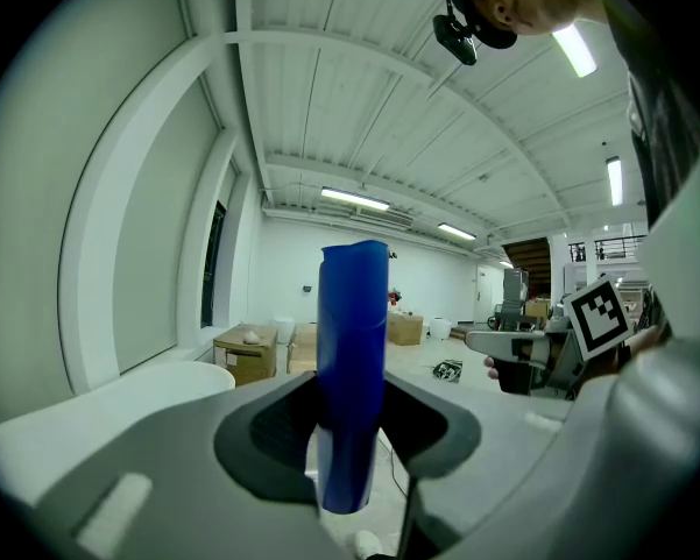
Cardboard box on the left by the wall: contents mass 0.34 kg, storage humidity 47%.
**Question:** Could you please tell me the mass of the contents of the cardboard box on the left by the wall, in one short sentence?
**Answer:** The contents of that cardboard box have a mass of 0.34 kg.

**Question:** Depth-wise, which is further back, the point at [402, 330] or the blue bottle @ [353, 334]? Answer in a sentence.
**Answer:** Between the blue bottle @ [353, 334] and the point at [402, 330], the one that lies farther from the camera is the point at [402, 330].

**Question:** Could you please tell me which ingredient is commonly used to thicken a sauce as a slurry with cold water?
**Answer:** Cornstarch (cornflour)

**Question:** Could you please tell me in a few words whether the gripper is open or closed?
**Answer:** Closed around an object

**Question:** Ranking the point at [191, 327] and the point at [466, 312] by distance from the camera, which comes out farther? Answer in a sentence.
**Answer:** Between the point at [466, 312] and the point at [191, 327], the one that lies farther from the camera is the point at [466, 312].

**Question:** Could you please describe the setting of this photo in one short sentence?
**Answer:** It is a large indoor room with white walls and a white, beamed ceiling.

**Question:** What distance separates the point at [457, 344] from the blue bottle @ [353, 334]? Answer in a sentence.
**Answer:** The Euclidean distance from the point at [457, 344] to the blue bottle @ [353, 334] measures 4.66 m.

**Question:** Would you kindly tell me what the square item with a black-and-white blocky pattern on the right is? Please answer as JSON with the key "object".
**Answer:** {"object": "fiducial marker"}

